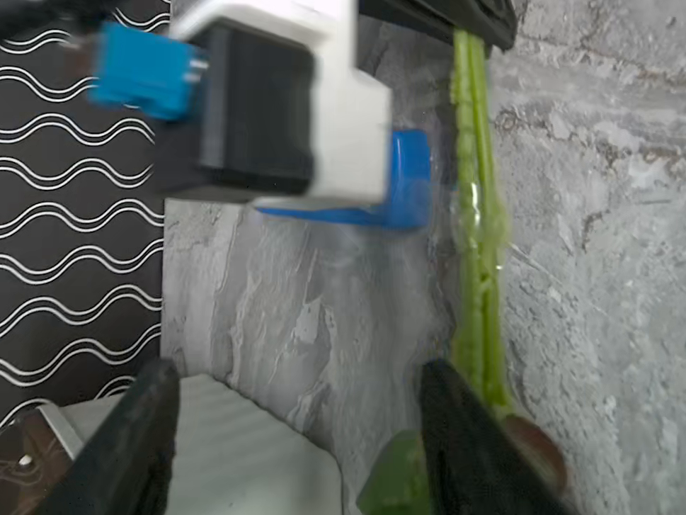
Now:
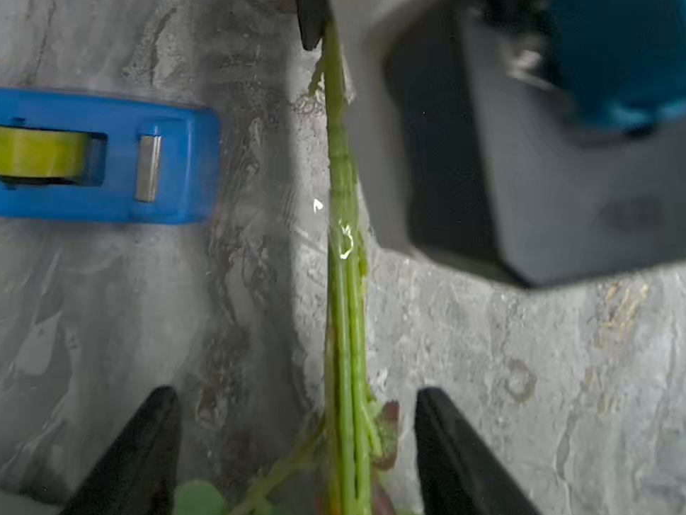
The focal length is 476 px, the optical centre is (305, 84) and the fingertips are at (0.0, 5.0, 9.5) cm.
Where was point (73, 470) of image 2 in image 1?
[337, 426]
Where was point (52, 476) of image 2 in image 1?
[324, 427]
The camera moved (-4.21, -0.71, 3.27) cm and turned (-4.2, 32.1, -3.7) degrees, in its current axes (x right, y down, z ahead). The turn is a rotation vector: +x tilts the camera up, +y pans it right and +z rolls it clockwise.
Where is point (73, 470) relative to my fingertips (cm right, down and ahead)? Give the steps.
In image 1: (337, 426)
Lens distortion: small
Without the rotation = (337, 426) rotated by (4.2, -32.1, 3.7) degrees = (30, 411)
Disparity in y = 411 - 470 = -59 px
Pixels from centre = 411 - 84 = 327 px
Depth = (focal length * move down - pixels from centre * move ahead) / disparity = (476 * (-0.71) - 327 * 3.27) / (-59) = (-337.96 - 1069.29) / (-59) = -1407.25 / (-59) = 23.9 cm
Right of the camera ≈ -11.6 cm
Down from the camera ≈ 18.2 cm
Offset = (right, down, depth) - fingertips = (-11.6, 18.2, 23.9) - (0.0, 5.0, 9.5) = (-11.6, 13.2, 14.4) cm
If I closed now, would that point be between the fingertips? no
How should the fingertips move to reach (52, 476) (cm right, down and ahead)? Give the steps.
In image 1: (324, 427)
Lens distortion: small
Without the rotation = (324, 427) rotated by (4.2, -32.1, 3.7) degrees = (14, 417)
Disparity in y = 417 - 476 = -59 px
Pixels from centre = 417 - 84 = 333 px
Depth = (focal length * move down - pixels from centre * move ahead) / disparity = (476 * (-0.71) - 333 * 3.27) / (-59) = (-337.96 - 1088.91) / (-59) = -1426.87 / (-59) = 24.2 cm
Right of the camera ≈ -12.8 cm
Down from the camera ≈ 18.7 cm
Offset = (right, down, depth) - fingertips = (-12.8, 18.7, 24.2) - (0.0, 5.0, 9.5) = (-12.8, 13.7, 14.7) cm
If I closed now, would that point be between the fingertips? no
